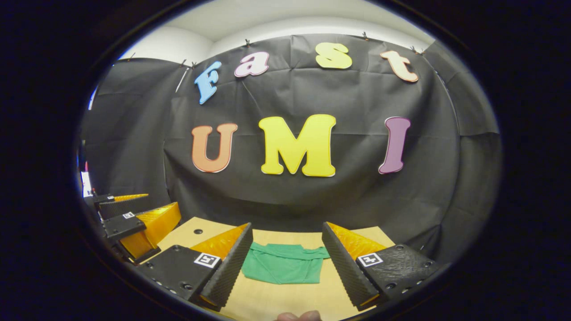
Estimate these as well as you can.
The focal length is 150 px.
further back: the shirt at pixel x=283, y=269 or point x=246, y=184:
point x=246, y=184
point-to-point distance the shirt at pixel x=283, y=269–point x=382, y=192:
56.9 centimetres
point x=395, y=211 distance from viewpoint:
56.7 centimetres
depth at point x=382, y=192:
57.3 centimetres
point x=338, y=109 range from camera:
53.3 centimetres
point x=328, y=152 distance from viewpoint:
59.4 centimetres
